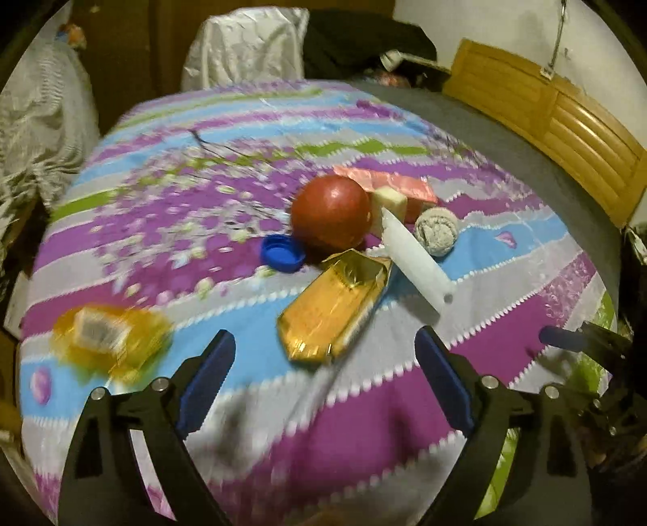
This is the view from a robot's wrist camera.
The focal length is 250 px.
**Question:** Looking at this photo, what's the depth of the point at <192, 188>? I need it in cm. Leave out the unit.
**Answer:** 25.6

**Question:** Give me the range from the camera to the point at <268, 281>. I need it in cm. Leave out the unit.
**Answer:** 18.8

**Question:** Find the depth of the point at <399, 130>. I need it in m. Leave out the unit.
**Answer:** 0.497

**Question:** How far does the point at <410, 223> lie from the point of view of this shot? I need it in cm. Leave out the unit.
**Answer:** 25.9

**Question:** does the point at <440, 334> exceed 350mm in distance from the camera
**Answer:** no

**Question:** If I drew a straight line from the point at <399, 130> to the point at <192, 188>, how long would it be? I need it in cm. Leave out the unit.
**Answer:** 46.8

